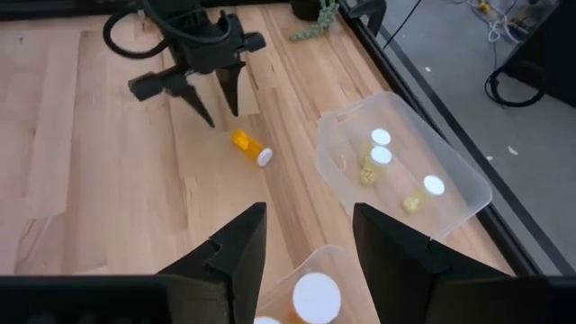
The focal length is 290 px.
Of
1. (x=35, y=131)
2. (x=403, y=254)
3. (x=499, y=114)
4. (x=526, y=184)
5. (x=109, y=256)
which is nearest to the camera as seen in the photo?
(x=403, y=254)

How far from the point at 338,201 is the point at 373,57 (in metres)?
0.329

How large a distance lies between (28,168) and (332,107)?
44.4cm

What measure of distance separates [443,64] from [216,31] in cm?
218.4

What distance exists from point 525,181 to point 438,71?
0.893 meters

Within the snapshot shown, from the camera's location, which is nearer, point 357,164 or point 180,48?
point 180,48

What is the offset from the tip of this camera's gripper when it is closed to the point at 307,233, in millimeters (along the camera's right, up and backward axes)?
(15, -70, -265)

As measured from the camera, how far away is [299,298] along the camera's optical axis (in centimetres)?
26.5

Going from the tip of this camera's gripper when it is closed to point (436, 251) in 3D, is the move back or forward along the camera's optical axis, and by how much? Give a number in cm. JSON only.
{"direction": "back", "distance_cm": 4.1}

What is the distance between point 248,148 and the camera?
1.370 ft

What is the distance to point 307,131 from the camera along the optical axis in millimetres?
463

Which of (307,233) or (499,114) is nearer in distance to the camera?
(307,233)

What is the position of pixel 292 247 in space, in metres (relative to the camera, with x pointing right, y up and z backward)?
(0.007, -0.104, -0.362)

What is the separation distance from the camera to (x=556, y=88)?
1904mm

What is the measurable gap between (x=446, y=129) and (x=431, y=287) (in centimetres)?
189.5

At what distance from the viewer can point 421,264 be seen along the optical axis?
64 mm

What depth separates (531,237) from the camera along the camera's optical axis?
1.372 meters

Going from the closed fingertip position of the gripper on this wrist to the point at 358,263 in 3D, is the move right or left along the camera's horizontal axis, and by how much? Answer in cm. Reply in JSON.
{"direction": "right", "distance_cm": 7.8}

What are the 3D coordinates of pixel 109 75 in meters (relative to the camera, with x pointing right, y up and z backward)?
(-0.294, 0.147, -0.481)

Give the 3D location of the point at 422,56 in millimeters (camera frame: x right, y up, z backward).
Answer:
(973, 774, -2091)

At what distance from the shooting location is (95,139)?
412mm

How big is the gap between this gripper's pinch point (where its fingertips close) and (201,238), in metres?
0.280

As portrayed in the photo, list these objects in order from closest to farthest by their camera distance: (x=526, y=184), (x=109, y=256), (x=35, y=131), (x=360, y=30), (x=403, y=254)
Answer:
1. (x=403, y=254)
2. (x=109, y=256)
3. (x=35, y=131)
4. (x=360, y=30)
5. (x=526, y=184)

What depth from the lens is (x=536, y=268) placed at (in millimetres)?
366

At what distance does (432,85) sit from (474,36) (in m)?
0.837

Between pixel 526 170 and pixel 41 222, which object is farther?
pixel 526 170

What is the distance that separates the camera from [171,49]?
0.354 m
